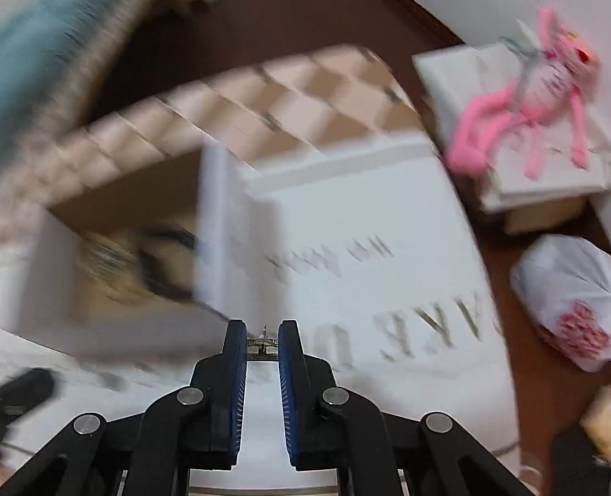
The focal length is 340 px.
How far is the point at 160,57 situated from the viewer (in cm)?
139.5

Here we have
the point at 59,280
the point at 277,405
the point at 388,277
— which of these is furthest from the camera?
the point at 59,280

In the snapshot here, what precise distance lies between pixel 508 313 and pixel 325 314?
0.566 m

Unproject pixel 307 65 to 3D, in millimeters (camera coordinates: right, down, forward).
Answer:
(7, -203, 338)

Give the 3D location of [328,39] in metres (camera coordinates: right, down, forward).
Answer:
(0.115, -0.829, 1.165)

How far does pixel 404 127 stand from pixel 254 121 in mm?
142

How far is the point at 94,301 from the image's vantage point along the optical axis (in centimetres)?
24.4

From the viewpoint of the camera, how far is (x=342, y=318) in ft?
0.680

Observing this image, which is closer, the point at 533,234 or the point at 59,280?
the point at 59,280

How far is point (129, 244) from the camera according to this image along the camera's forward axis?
264 millimetres

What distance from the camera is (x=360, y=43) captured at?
1.118 meters

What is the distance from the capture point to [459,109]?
588mm

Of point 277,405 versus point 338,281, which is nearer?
point 277,405

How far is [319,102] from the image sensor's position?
0.304 meters

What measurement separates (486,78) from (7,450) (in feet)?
3.291

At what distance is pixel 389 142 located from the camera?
0.266 meters

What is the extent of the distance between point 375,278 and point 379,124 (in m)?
0.143

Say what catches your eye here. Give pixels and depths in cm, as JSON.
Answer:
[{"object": "low white cabinet", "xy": [532, 189], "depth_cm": 48.2}]
